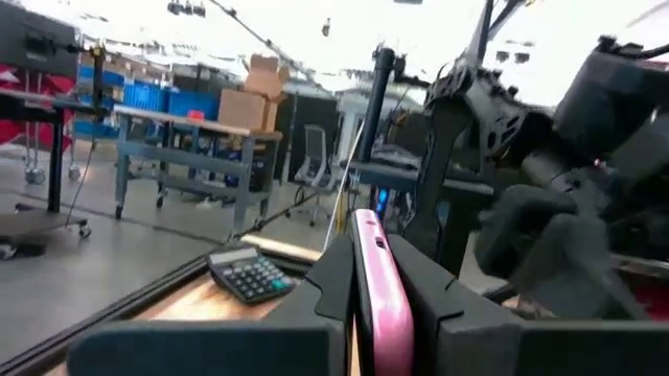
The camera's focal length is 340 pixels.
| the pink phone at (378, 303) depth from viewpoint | 2.8 inches |
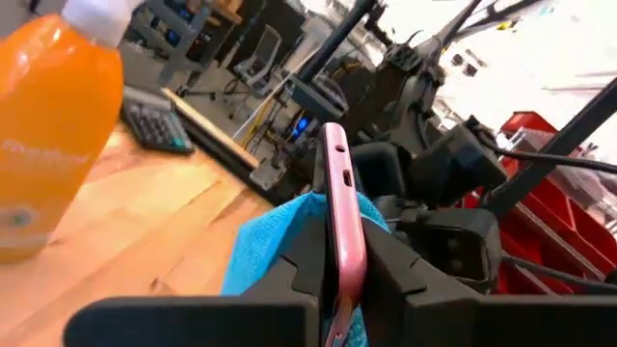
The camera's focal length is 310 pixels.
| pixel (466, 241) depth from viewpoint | 9.0 inches |
